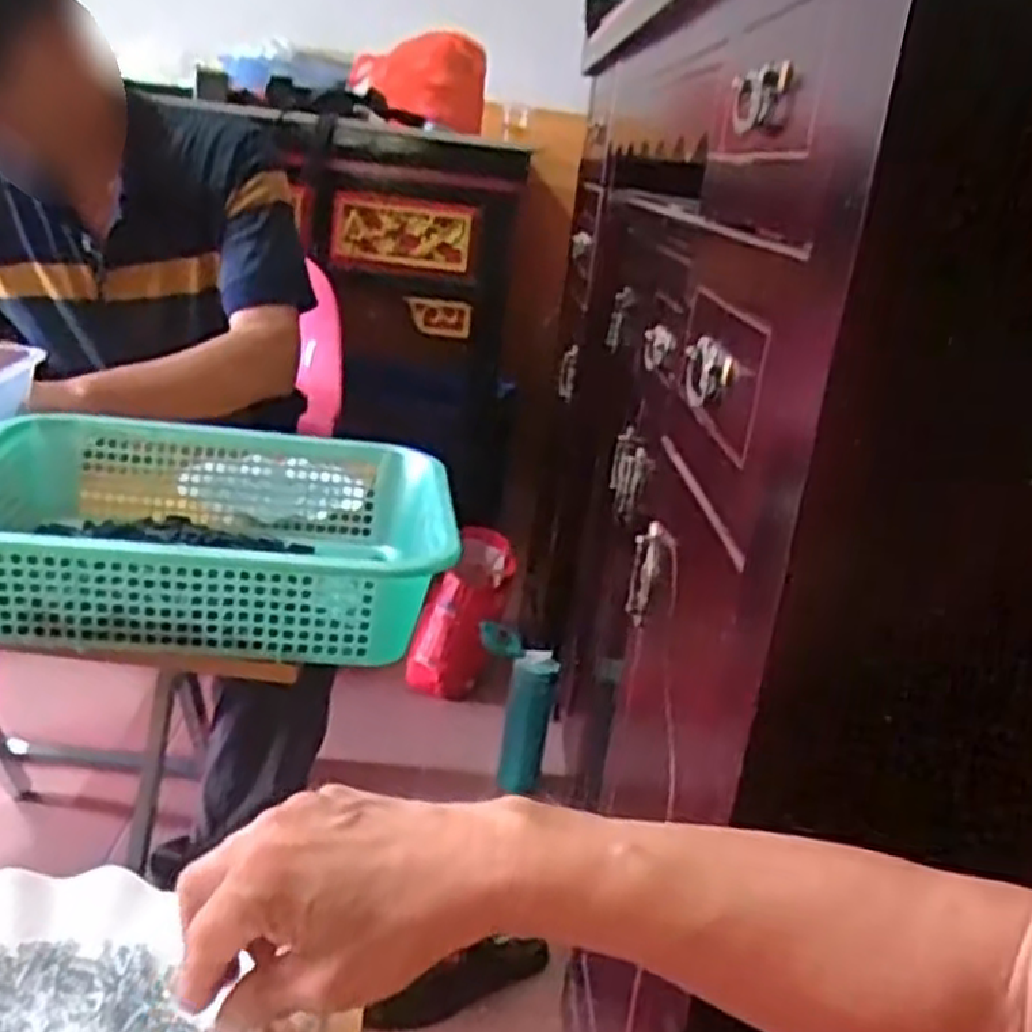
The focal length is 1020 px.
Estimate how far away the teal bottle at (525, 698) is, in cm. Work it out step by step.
Opposite edges: (508, 626), (526, 796)
Physical size ≈ 25.5 cm
Size in the image = sqrt((526 - 508)^2 + (796 - 626)^2) = 171 px
Distance from the camera = focal length * physical size / size in the image = 1020 * 25.5 / 171 = 152.1 cm
